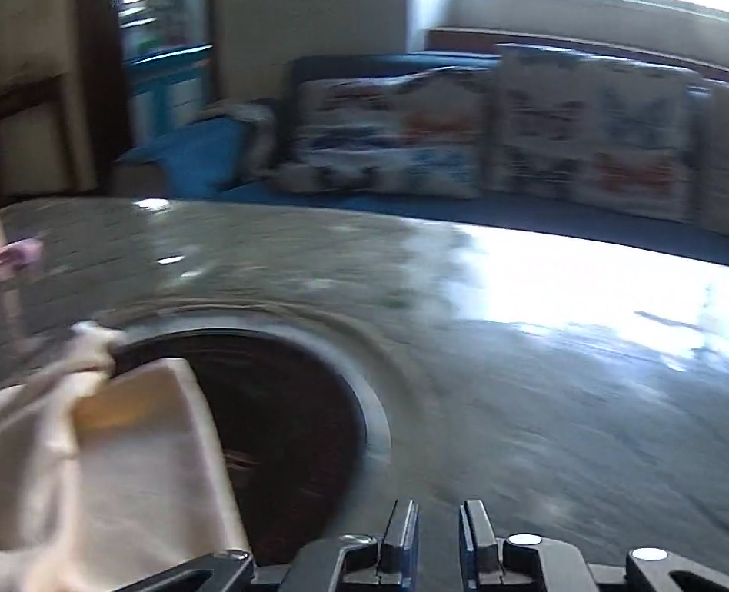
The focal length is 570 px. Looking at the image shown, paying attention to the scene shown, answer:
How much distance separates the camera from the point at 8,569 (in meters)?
0.193

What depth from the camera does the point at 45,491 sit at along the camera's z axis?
0.246 meters

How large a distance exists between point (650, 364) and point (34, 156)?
319.8cm

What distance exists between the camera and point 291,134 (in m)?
1.858

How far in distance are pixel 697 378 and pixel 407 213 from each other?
3.895 ft

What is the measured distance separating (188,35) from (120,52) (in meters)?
1.481

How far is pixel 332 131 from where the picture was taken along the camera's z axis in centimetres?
175.9

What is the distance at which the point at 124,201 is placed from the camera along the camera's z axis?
679 mm

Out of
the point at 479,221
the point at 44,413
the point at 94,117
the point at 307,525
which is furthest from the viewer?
the point at 94,117

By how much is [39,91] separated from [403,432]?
2838 millimetres

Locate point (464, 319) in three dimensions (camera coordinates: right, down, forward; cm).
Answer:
(6.8, 1.6, 39.0)

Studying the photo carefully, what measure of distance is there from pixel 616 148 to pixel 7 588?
1.671m

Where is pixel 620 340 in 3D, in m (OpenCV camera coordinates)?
(0.172, 0.028, 0.360)

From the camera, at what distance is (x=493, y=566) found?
91 millimetres

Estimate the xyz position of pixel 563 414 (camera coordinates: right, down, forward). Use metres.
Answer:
(0.110, 0.065, 0.298)

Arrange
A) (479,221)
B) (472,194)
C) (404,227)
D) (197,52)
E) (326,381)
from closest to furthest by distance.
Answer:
(326,381), (404,227), (479,221), (472,194), (197,52)

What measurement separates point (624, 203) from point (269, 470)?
1.498 meters

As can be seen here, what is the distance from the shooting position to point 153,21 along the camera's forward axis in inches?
139.69

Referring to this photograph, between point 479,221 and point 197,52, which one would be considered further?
point 197,52

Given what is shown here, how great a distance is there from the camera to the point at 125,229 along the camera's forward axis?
59.0cm

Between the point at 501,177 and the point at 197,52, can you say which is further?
the point at 197,52

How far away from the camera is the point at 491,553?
0.307 feet

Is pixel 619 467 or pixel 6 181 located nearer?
pixel 619 467
